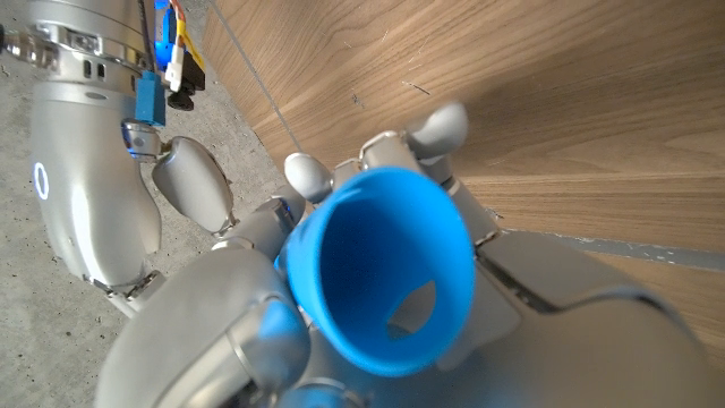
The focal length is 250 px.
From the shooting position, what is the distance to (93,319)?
57.4 cm

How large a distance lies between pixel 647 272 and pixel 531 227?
0.316ft

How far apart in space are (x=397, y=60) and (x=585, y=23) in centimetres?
16.4

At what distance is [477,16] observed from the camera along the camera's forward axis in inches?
8.34

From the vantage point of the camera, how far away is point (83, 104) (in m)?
0.136

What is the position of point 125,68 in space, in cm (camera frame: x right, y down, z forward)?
(-13.6, -7.7, 14.9)

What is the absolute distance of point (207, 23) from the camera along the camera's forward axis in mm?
545

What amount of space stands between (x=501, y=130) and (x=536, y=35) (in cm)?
7.9

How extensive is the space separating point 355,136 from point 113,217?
33.5 centimetres

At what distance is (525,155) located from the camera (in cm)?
25.2

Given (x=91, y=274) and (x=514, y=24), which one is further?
(x=514, y=24)

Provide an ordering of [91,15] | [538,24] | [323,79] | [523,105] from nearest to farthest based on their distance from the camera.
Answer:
[91,15] < [538,24] < [523,105] < [323,79]

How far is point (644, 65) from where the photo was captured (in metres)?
0.166

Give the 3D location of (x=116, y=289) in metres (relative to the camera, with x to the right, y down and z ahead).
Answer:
(-0.140, 0.043, 0.147)

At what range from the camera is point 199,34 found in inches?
25.03

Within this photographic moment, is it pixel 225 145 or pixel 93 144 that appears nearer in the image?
pixel 93 144

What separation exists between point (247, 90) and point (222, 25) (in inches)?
4.99

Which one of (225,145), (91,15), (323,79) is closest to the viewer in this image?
(91,15)

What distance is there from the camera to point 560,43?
18.7cm

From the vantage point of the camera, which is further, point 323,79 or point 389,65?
point 323,79

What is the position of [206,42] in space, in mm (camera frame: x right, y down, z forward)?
(-359, -369, 604)

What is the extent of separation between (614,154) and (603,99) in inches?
1.75

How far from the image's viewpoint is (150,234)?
0.154 metres
